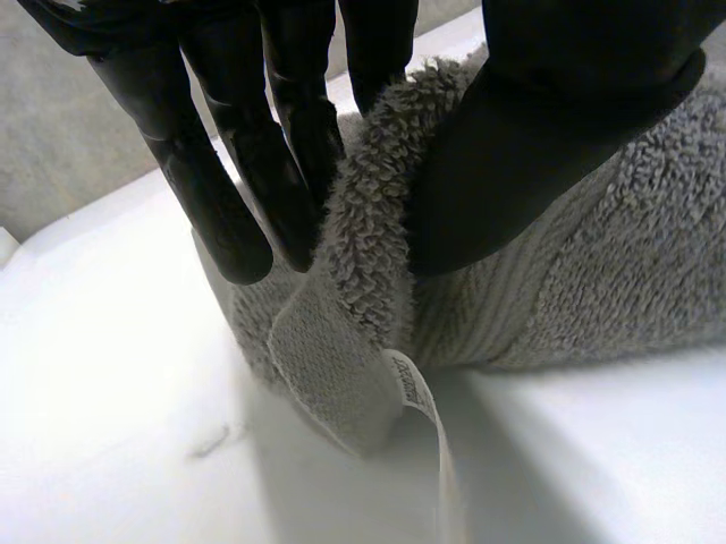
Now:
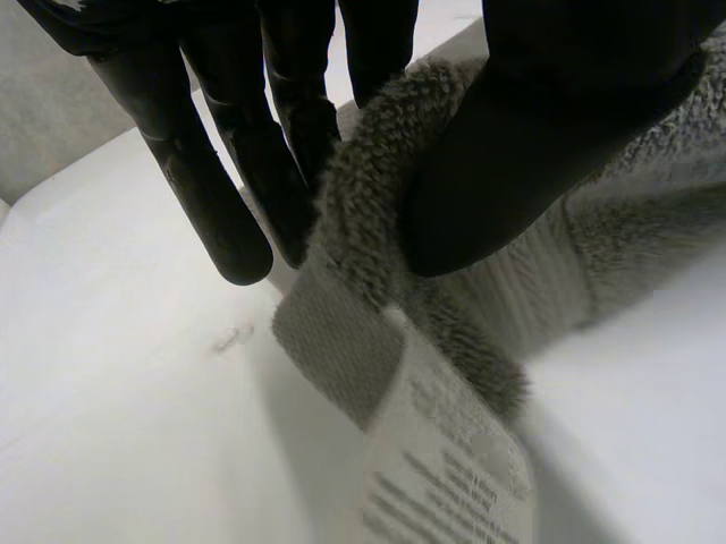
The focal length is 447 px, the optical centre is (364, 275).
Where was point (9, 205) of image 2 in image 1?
[19, 242]
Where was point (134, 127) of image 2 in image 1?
[156, 170]
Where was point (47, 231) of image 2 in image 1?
[46, 274]
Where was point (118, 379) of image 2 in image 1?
[73, 477]
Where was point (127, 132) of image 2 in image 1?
[149, 173]
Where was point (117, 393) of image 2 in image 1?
[67, 499]
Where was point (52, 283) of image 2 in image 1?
[35, 335]
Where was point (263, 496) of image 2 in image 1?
out of view
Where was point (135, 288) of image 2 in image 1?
[120, 351]
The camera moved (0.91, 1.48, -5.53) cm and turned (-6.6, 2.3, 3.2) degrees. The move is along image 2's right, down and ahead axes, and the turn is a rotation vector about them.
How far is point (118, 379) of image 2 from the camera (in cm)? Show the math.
Match in image 1: (73, 477)
Lens distortion: small
With the camera's turn undone = (73, 477) rotated by (6.6, -2.3, -3.2) degrees = (71, 438)
Shift in y = 438 - 379 = 59 px
Pixels from centre = 438 - 275 = 163 px
Depth = (focal length · move down - pixels from centre · move ahead) / shift = (447 · 1.48 - 163 · (-5.53)) / 59 = (661.56 - (-901.39)) / 59 = 1562.95 / 59 = 26.5 cm
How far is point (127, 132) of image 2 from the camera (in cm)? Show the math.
Match in image 1: (149, 173)
Lens distortion: small
With the camera's turn undone = (149, 173) rotated by (6.6, -2.3, -3.2) degrees = (112, 128)
Shift in x = 112 - 127 = -15 px
Pixels from centre = 112 - 364 = -252 px
Depth = (focal length · move right - pixels from centre · move ahead) / shift = (447 · 0.91 - (-252) · (-5.53)) / (-15) = (406.77 - 1393.56) / (-15) = -986.79 / (-15) = 65.8 cm
